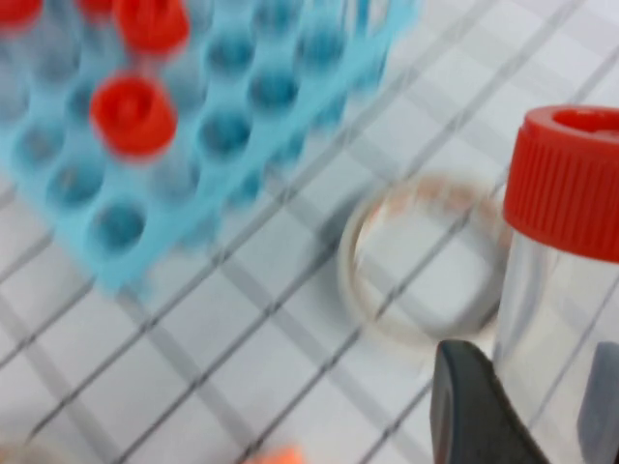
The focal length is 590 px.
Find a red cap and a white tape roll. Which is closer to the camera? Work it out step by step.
Red cap: at (132, 111), depth ≈ 23.2 cm
White tape roll: at (452, 195), depth ≈ 31.7 cm
Comparison: 23.2 < 31.7
Answer: red cap
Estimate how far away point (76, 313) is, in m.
0.313
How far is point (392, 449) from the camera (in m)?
0.268
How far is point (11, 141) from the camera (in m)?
0.304
